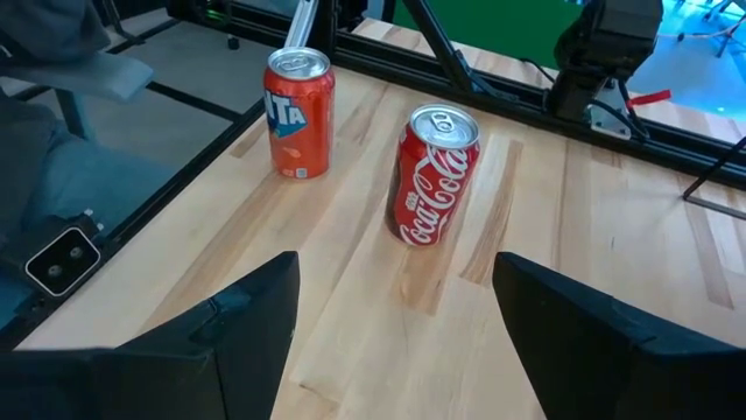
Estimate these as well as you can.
A mislabeled point sits on the Coca-Cola can seen at <434, 175> although it was supposed to mark the orange Fanta can seen at <296, 113>. Is the mistake an offset to the right or left?
Right.
Suppose the camera faces due south. Is the orange Fanta can seen at <296, 113> on the east or west side of the Coca-Cola can seen at <434, 175>?
East.
